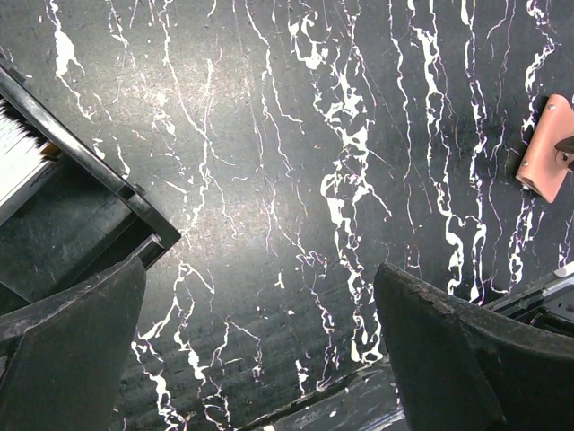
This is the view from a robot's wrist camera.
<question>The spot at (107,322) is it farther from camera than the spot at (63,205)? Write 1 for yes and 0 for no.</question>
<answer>0</answer>
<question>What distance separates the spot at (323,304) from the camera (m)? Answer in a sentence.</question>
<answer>In this image, the depth of the spot at (323,304) is roughly 0.382m.</answer>
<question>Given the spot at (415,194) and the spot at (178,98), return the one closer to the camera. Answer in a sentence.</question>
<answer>The spot at (415,194) and the spot at (178,98) differ in depth, and the closer of them is the spot at (178,98).</answer>
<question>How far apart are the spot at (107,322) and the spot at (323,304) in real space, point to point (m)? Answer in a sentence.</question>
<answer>The spot at (323,304) lies at a distance from the spot at (107,322) of about 0.290m.</answer>
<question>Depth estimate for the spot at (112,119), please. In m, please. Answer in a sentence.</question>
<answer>From the viewpoint of this photo, the spot at (112,119) is 0.268m away.</answer>
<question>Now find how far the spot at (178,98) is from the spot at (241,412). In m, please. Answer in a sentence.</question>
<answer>From the spot at (241,412) to the spot at (178,98) it is 0.287m.</answer>
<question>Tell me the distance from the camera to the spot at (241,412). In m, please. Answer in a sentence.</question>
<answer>The spot at (241,412) appears at a camera distance of 0.362m.</answer>
